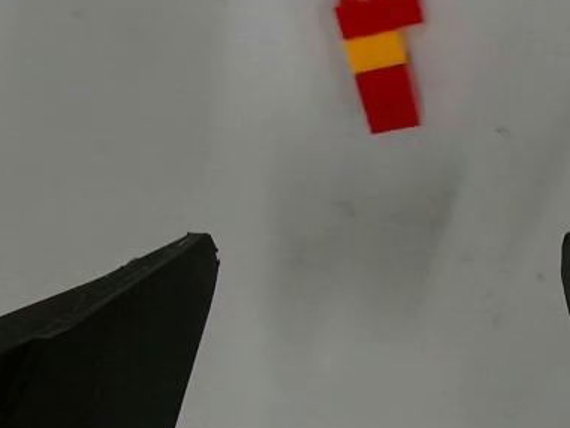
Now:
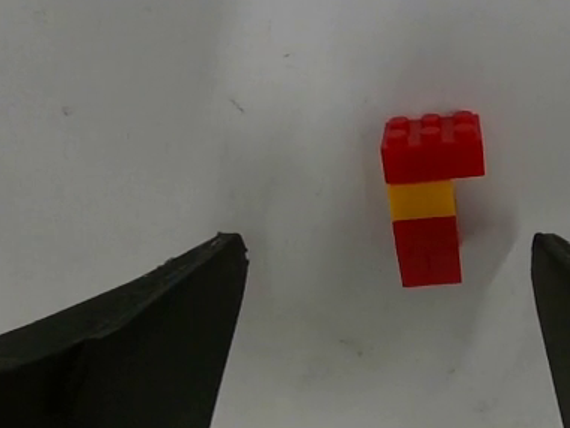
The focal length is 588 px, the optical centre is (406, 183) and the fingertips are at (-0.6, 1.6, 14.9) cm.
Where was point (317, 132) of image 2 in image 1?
[282, 3]
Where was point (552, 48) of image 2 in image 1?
out of view
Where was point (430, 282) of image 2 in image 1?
[394, 126]
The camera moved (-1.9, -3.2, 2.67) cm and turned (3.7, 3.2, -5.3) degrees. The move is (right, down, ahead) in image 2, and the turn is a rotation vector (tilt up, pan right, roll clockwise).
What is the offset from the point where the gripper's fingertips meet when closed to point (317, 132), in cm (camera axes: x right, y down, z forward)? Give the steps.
In image 1: (282, 3)
Lens distortion: small
Without the rotation = (282, 3) rotated by (-3.7, -3.2, 5.3) degrees = (265, 30)
Shift in y = 30 - 132 = -102 px
Pixels from centre = 30 - 183 = -153 px
Depth = (focal length * move down - pixels from centre * move ahead) / shift = (588 * (-3.2) - (-153) * 2.67) / (-102) = (-1881.6 - (-408.51)) / (-102) = -1473.09 / (-102) = 14.4 cm
Right of the camera = (x - centre x) * depth / focal length = (317 - 406) * 14.4 / 588 = -2.2 cm
Down from the camera = (y - centre y) * depth / focal length = (132 - 183) * 14.4 / 588 = -1.2 cm
From the fingertips = (right, down, depth) - fingertips = (-2.2, -1.2, 14.4) - (-0.6, 1.6, 14.9) = (-1.6, -2.8, -0.5) cm
Between the fingers? no
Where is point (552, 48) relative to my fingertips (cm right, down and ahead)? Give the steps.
In image 1: out of view, so can't triangulate
Depth ≈ 13.7 cm
Right of the camera = (x - centre x) * depth / focal length = (552 - 406) * 13.7 / 588 = 3.4 cm
Down from the camera = (y - centre y) * depth / focal length = (48 - 183) * 13.7 / 588 = -3.1 cm
From the fingertips = (right, down, depth) - fingertips = (3.4, -3.1, 13.7) - (-0.6, 1.6, 14.9) = (4.0, -4.7, -1.2) cm
Between the fingers? no
